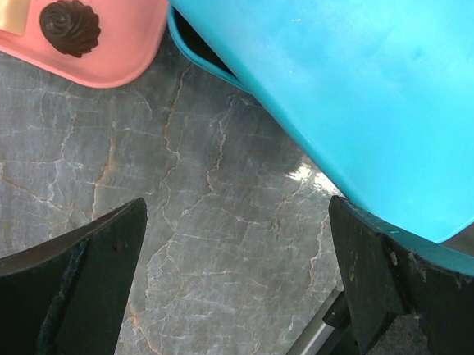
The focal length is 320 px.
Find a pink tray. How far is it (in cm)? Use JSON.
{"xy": [129, 5], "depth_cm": 17.3}
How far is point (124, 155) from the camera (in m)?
0.202
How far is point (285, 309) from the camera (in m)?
0.240
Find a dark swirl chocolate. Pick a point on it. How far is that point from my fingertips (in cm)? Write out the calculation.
Where the fingertips would meet: pixel (237, 204), depth ≈ 14.9 cm
Dark swirl chocolate: pixel (69, 23), depth ≈ 16.1 cm
Forward = object depth - fingertip depth = 16.1 - 14.9 = 1.2 cm
Right of the fingertips ≈ -8.5 cm
Down from the fingertips ≈ -9.0 cm
Straight-line distance = sqrt(forward^2 + right^2 + down^2) = sqrt(1.2^2 + (-8.5)^2 + (-9.0)^2) = 12.4 cm
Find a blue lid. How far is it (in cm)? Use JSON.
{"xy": [371, 61], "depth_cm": 11.5}
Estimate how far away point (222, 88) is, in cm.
19.0
